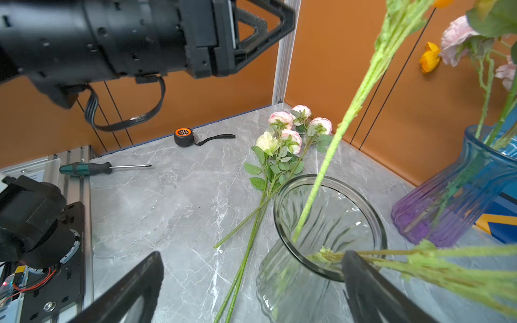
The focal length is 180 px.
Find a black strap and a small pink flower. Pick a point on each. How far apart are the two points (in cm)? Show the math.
Black strap: at (227, 136), depth ≈ 60.0 cm
Small pink flower: at (282, 117), depth ≈ 55.4 cm
Offset across the image ≈ 18.3 cm
Depth offset = 60.0 − 55.4 = 4.6 cm
Distance = √(offset across the image² + depth offset²) = √(18.3² + 4.6²) = 18.9 cm
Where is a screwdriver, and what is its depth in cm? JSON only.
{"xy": [78, 168], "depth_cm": 44.0}
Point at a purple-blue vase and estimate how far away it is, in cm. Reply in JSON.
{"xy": [437, 212], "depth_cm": 33.3}
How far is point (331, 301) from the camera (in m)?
0.299
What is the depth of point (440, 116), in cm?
43.7
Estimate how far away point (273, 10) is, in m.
0.150
